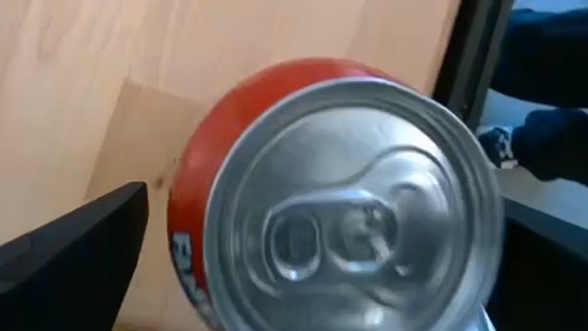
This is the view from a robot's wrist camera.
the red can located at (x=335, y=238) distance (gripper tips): 33 mm
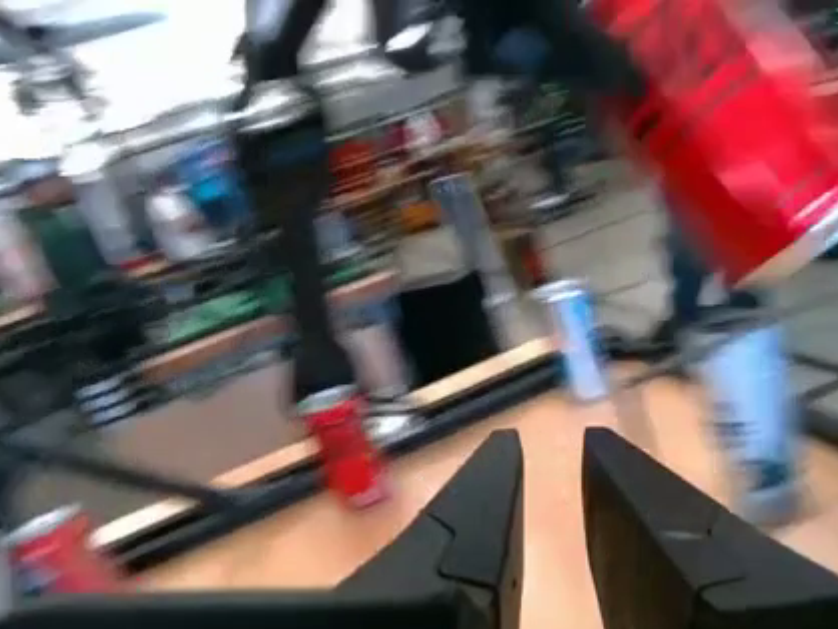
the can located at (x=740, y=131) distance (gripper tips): 166 mm
